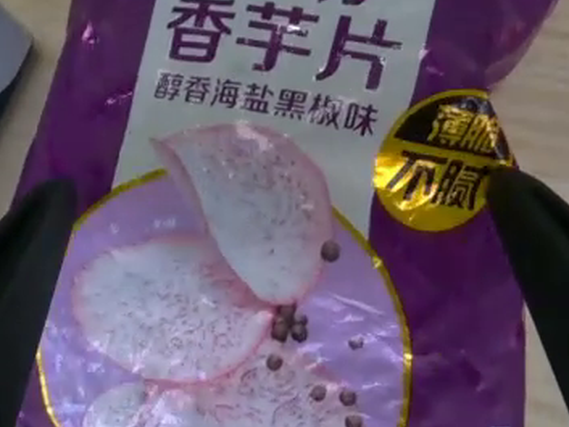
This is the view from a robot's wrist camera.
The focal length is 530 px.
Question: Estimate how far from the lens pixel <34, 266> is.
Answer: 9.2 cm

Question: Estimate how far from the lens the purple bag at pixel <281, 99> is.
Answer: 13.0 cm

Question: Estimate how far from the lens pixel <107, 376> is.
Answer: 13.4 cm

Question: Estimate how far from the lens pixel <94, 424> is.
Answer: 13.5 cm

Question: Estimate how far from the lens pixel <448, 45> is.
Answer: 13.5 cm

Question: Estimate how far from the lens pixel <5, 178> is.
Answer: 19.0 cm

